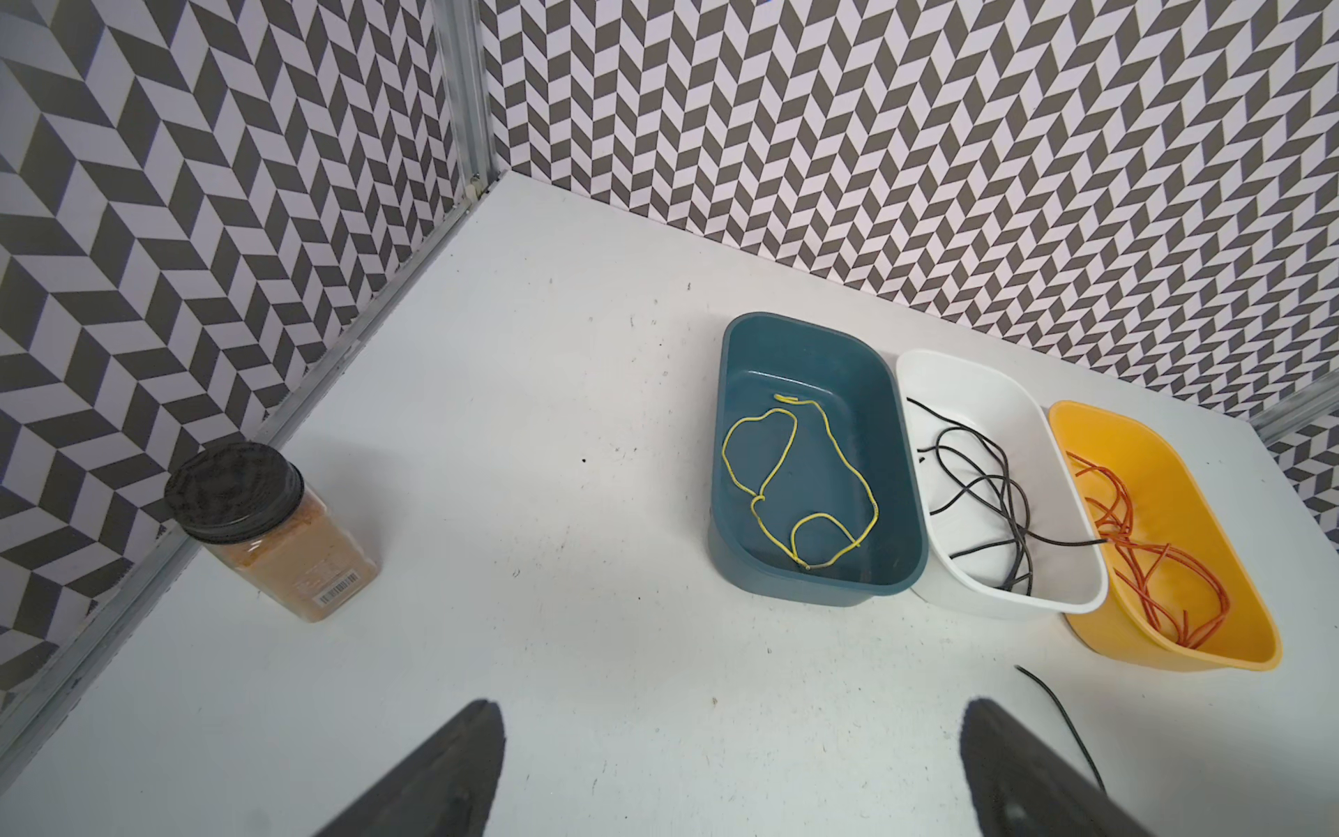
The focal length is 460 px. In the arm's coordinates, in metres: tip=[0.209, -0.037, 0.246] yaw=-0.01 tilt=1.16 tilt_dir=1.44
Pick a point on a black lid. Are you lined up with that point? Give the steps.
Black lid: pixel (235, 489)
Going straight down, the gripper lands at: (600, 812)
Gap right in the picture ≈ -0.190 m
Gap up in the picture ≈ 0.104 m
Picture right, in the arm's axes = (cos(yaw), sin(yaw)) = (cos(-0.01), sin(-0.01)) = (1.000, -0.010)
Picture up, in the arm's axes = (-sin(yaw), cos(yaw)) = (0.010, 1.000)
Move = gap right · picture right + gap up · picture up = -0.190 · (1.000, -0.010) + 0.104 · (0.010, 1.000) = (-0.189, 0.106) m
New position = tip + move = (0.209, -0.037) + (-0.189, 0.106) = (0.020, 0.069) m
Length of the move = √((-0.189)² + 0.106²) = 0.217 m
Lined up (within 0.02 m)? 0.217 ≥ 0.02, so no
